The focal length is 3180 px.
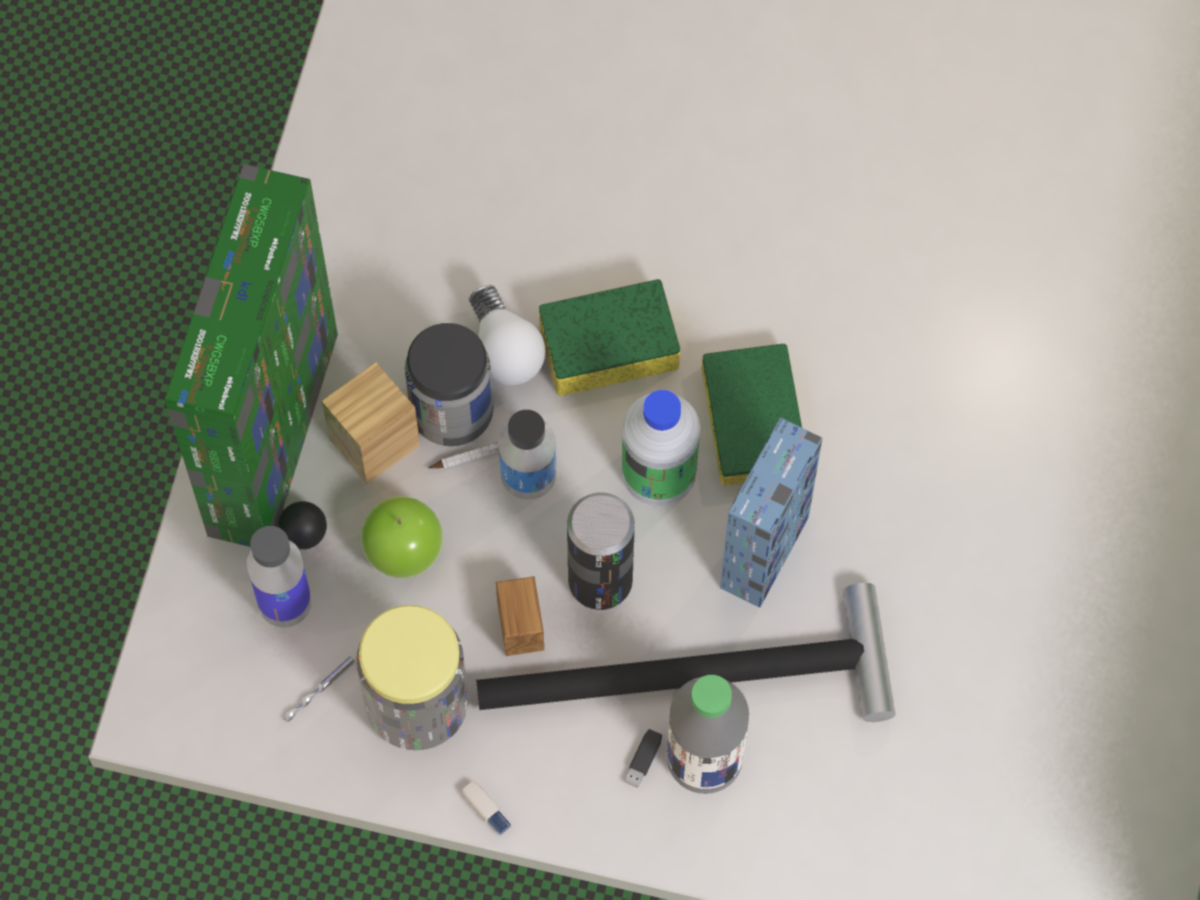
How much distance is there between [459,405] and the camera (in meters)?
2.568

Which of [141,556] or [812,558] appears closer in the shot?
[812,558]

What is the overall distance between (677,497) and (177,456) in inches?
36.85

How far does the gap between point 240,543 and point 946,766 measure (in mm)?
603

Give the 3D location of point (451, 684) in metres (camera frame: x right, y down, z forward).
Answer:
(-0.115, 0.181, 2.452)

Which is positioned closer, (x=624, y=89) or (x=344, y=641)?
(x=344, y=641)

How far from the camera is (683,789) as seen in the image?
8.320ft

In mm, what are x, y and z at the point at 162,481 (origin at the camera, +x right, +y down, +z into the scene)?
(-467, 34, 3391)

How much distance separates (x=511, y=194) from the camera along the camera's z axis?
274.0cm

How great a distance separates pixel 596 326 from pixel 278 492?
0.980 ft

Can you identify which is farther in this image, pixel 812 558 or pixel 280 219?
pixel 812 558

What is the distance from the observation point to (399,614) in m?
2.455

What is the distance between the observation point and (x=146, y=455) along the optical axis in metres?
3.402

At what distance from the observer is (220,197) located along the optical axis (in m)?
3.521

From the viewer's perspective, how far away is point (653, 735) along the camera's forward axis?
2.542 m

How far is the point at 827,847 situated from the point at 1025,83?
0.715m

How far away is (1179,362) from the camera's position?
2.680 m
